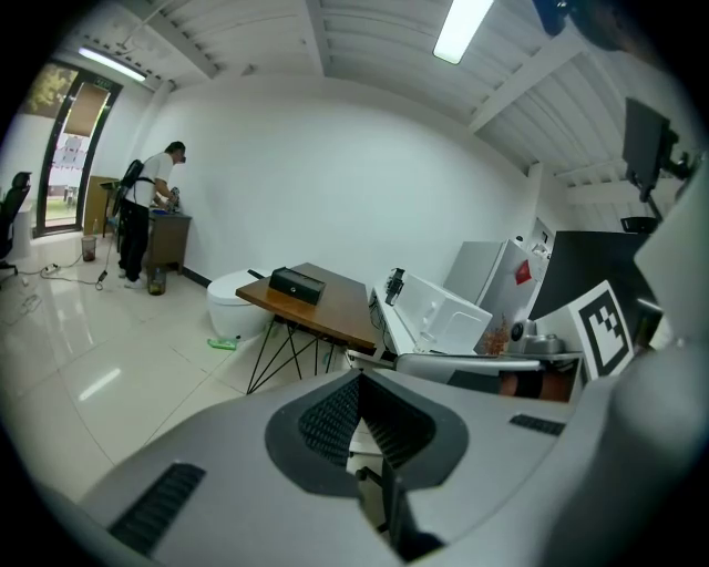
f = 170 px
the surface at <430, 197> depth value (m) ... 1.36
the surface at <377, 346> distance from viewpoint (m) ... 1.60
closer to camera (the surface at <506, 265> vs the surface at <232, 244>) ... surface at <506, 265>
